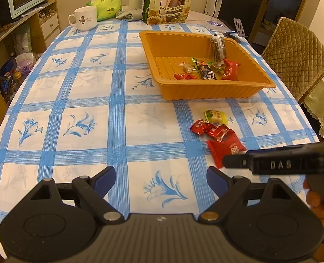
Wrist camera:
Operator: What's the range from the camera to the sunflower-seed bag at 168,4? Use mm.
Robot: Looks like 491 millimetres.
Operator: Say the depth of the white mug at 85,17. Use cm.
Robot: 43.3 centimetres, roughly.
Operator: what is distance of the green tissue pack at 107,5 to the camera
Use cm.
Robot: It's 51.4 centimetres away.
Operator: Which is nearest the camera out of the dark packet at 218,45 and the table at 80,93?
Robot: Going with the table.
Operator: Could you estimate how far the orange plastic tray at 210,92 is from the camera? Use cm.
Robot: I'd estimate 30.5 centimetres.
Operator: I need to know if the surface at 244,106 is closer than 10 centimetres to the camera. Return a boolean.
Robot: false
